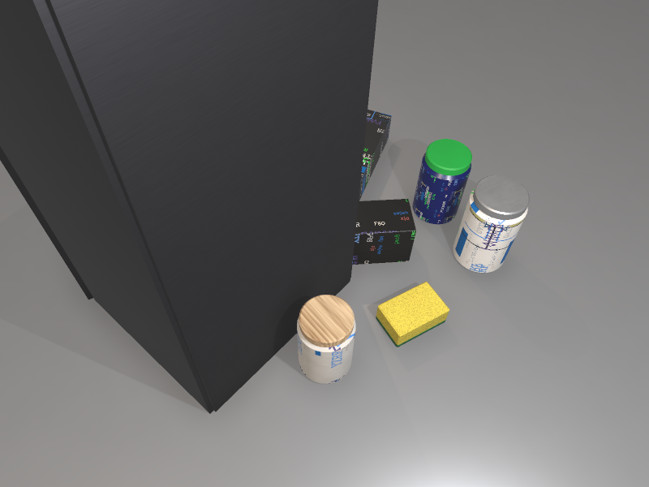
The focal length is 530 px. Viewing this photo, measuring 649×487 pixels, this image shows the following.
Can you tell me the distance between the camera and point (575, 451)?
66.3 centimetres

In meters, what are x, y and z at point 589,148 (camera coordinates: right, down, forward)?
(0.504, -0.181, 1.009)

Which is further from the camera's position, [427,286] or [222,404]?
[427,286]

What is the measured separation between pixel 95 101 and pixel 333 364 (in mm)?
449

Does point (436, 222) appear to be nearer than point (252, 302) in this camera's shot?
No

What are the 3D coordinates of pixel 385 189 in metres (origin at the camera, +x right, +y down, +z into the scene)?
(0.108, -0.095, 0.934)

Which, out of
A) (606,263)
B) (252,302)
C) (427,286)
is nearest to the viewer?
(252,302)

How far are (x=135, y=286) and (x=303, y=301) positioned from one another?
255 mm

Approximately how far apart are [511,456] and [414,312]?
0.22 meters

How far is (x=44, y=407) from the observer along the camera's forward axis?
2.252 ft

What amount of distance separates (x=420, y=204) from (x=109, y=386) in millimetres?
534

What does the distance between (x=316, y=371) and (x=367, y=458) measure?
0.12m

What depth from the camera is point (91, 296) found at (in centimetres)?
78.1

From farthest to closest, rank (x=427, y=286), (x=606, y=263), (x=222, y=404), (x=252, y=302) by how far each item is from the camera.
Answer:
(x=606, y=263) > (x=427, y=286) > (x=222, y=404) > (x=252, y=302)

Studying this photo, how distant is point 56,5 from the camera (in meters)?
0.26

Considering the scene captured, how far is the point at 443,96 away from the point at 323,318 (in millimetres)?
655

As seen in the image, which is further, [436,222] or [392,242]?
[436,222]

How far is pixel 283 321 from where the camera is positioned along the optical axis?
69.5 cm

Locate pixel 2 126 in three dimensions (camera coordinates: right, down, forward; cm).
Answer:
(-29.0, -10.6, 47.8)

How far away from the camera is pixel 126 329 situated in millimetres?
747

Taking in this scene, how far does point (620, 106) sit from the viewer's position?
108.9 cm

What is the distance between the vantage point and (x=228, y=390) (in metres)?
0.68

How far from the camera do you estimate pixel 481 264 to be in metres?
0.80
